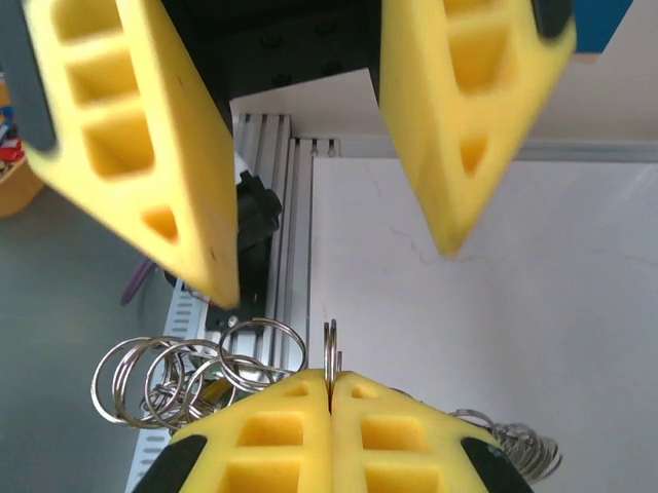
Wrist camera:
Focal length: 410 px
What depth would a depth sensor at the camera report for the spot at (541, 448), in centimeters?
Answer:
41.4 cm
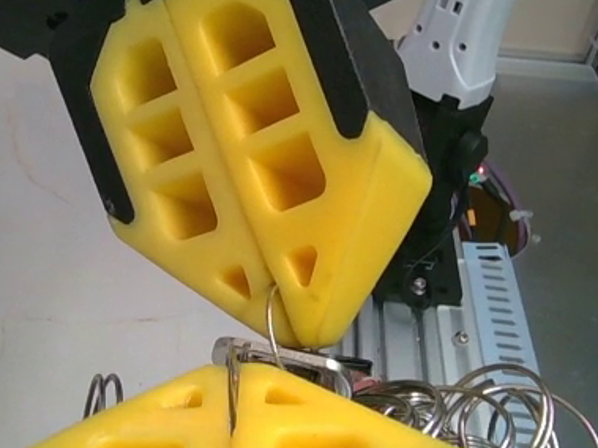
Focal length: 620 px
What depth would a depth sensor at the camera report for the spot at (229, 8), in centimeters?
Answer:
9.5 cm
